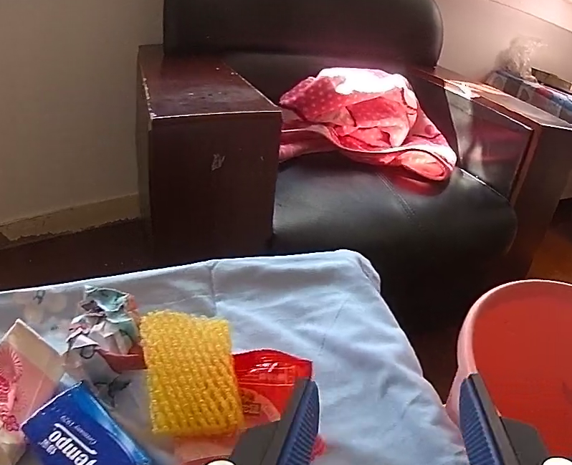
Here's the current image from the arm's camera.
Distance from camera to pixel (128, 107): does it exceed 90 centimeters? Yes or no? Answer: Yes
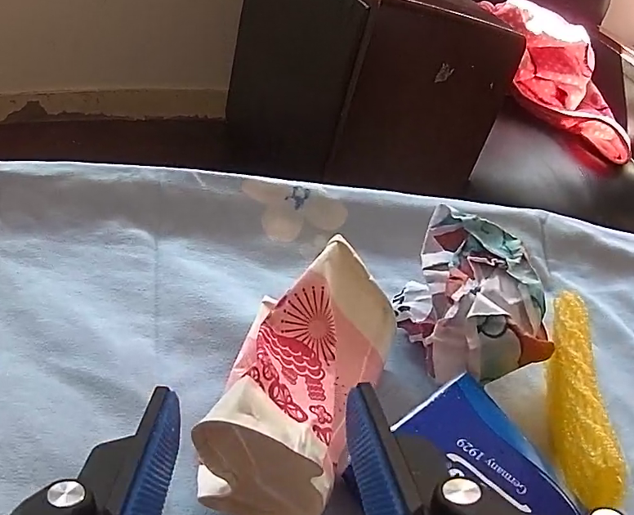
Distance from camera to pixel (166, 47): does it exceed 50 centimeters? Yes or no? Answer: Yes
